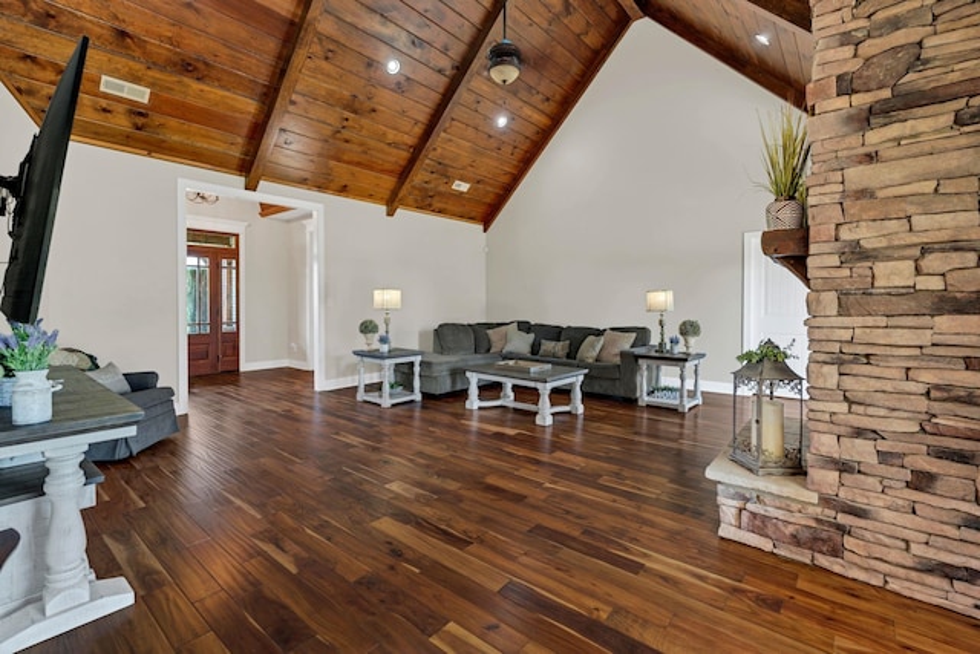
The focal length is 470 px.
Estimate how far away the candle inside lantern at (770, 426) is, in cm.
233.2
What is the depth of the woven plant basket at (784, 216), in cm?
223.0
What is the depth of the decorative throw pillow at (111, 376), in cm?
371.2
